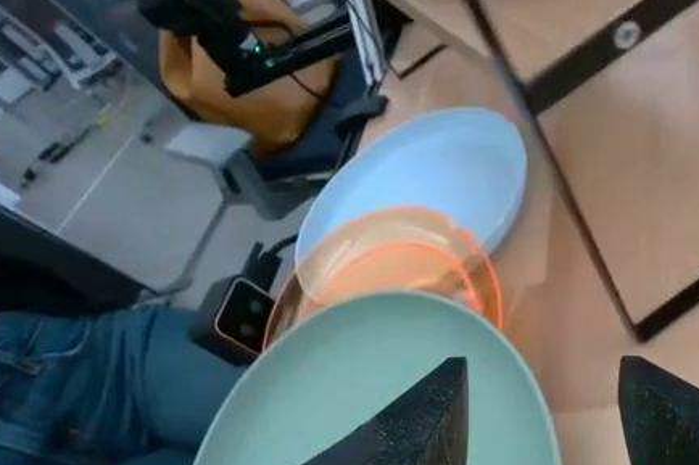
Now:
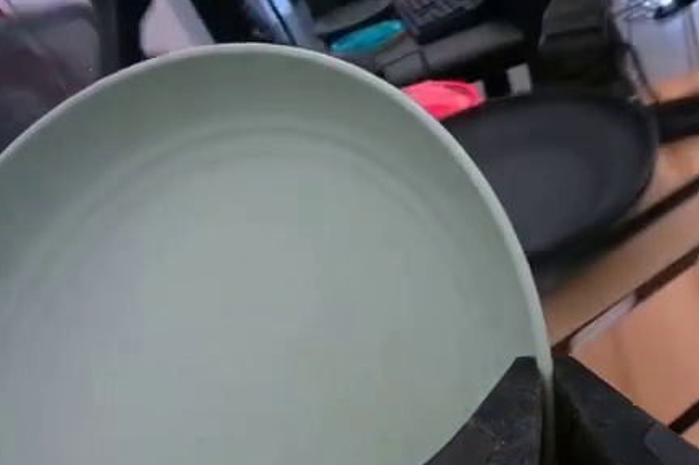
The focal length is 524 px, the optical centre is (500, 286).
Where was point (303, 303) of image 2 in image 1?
out of view
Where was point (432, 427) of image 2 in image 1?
out of view
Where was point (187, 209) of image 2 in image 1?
out of view
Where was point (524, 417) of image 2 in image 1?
on the gripper
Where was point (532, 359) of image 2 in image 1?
on the gripper
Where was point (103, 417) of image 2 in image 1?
out of view
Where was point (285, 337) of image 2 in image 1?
out of view
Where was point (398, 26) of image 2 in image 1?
out of view
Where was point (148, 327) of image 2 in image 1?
out of view
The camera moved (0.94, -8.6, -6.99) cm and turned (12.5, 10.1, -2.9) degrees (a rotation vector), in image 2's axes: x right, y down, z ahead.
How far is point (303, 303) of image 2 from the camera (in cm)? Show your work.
In image 1: out of view, so can't triangulate
Estimated depth ~ 14.1 cm
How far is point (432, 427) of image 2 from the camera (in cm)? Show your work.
In image 1: out of view, so can't triangulate
Estimated depth ~ 12.8 cm
